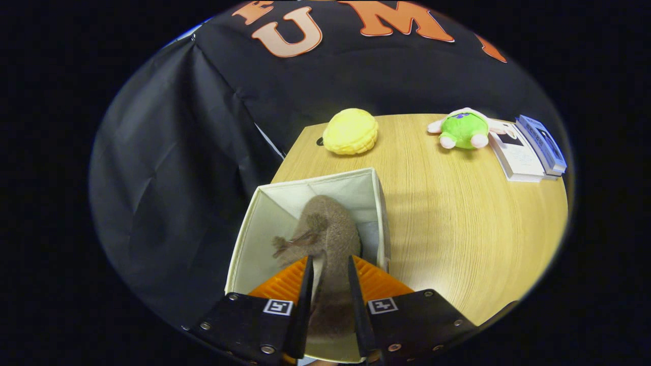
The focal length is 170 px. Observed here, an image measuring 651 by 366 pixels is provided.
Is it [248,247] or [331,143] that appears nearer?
[248,247]

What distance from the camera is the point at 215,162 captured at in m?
0.689

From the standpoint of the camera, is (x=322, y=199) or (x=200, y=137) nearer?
(x=322, y=199)

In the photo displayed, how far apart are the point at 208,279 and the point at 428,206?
1026 millimetres

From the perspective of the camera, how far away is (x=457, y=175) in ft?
1.012

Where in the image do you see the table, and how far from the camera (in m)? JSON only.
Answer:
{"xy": [458, 229], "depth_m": 0.243}

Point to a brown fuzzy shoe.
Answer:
(326, 239)

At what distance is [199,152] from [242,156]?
253 mm

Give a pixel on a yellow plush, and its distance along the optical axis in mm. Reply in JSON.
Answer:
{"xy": [351, 131], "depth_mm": 403}

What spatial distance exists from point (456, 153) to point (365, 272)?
43.2 cm

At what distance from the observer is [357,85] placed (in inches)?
21.27

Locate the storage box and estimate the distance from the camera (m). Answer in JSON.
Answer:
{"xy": [244, 239], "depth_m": 0.210}

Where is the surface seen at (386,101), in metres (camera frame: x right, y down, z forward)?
(0.230, -0.416, 0.566)

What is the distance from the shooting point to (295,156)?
598mm

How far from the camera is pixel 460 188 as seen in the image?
28.7 centimetres

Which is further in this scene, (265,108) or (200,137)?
(265,108)

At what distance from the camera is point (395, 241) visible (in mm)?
285

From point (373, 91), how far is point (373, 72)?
0.331ft

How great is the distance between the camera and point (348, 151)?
0.438 meters

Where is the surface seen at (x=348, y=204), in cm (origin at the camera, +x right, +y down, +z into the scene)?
(2.8, 2.6, 25.7)

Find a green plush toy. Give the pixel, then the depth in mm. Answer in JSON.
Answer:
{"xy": [463, 129], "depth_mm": 272}

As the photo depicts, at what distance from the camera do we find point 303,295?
0.260ft
